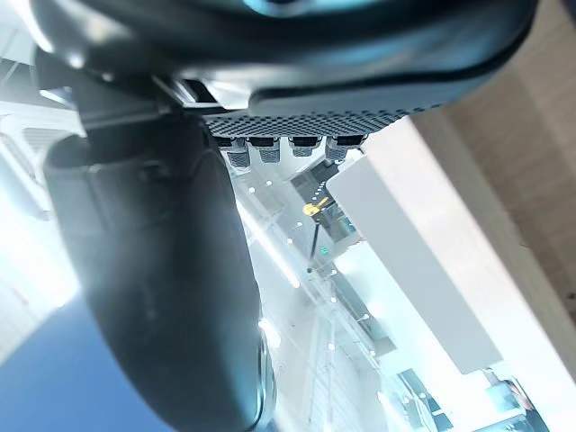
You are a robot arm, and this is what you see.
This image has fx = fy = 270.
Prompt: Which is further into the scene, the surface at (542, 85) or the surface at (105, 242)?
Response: the surface at (542, 85)

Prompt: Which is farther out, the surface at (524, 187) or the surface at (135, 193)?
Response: the surface at (524, 187)

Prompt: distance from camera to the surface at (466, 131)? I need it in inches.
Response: 5.8 inches

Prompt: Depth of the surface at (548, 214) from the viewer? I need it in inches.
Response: 5.9 inches

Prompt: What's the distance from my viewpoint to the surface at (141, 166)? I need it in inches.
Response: 1.9 inches

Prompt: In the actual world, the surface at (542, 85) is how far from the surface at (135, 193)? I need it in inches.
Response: 7.5 inches

